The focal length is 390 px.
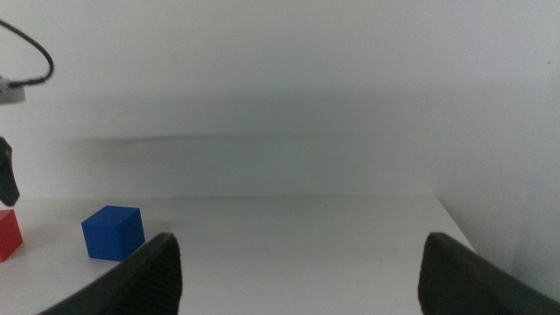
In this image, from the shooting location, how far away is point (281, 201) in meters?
0.657

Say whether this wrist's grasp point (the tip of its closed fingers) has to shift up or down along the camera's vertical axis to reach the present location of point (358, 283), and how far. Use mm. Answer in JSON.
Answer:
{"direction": "down", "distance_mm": 107}

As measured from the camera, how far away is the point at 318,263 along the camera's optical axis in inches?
18.94

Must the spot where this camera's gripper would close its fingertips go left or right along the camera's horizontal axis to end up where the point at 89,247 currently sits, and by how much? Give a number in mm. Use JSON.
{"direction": "left", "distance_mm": 241}

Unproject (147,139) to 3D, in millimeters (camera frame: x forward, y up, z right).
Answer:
(650, 33, -208)

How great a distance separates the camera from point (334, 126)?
0.625 m

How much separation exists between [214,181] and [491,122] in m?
0.447

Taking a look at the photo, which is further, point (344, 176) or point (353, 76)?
point (344, 176)

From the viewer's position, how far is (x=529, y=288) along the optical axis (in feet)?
0.280

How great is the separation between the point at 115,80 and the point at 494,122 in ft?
1.931

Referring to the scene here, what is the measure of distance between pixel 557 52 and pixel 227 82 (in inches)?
19.09

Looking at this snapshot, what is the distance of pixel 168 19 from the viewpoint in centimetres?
58.7

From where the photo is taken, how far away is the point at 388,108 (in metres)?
0.611

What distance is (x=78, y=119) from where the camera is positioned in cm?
64.6

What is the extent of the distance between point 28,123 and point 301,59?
1.505 feet

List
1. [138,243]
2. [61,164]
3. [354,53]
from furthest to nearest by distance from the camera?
[61,164] > [354,53] > [138,243]

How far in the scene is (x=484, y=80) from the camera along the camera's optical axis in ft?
1.931

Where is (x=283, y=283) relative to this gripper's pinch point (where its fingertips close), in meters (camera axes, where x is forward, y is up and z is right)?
(0.327, -0.107, 0.003)

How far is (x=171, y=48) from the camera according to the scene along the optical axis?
1.968ft

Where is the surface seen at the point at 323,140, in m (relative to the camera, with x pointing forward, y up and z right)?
(0.633, 0.031, 0.079)

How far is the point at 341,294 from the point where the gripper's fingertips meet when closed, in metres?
0.332

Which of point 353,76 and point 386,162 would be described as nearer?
point 353,76

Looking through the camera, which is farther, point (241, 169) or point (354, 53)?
point (241, 169)

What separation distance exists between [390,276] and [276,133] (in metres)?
0.283

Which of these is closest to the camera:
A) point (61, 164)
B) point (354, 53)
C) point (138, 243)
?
point (138, 243)

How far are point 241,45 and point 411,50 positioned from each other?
0.251 metres

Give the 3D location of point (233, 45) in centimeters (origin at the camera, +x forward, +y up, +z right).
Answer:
(59.2, 17.1, -6.1)
